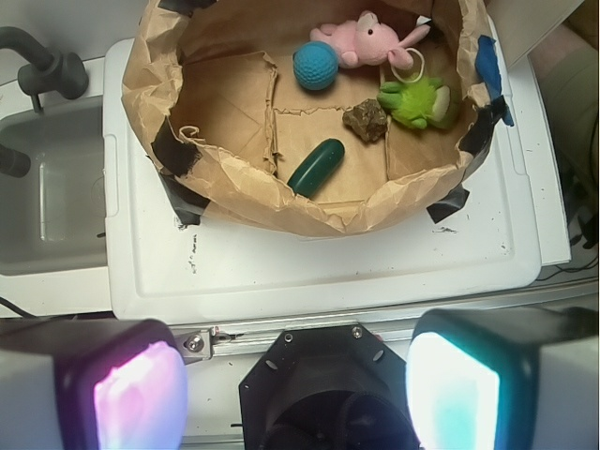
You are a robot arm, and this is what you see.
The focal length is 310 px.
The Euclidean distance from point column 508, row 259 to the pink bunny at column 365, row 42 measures 0.23 m.
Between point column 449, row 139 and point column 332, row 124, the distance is 0.11 m.
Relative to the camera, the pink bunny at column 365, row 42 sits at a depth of 0.26 m.
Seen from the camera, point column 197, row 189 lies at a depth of 0.19 m.
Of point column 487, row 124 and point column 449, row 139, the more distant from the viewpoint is point column 449, row 139.
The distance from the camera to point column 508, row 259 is 0.27 m.
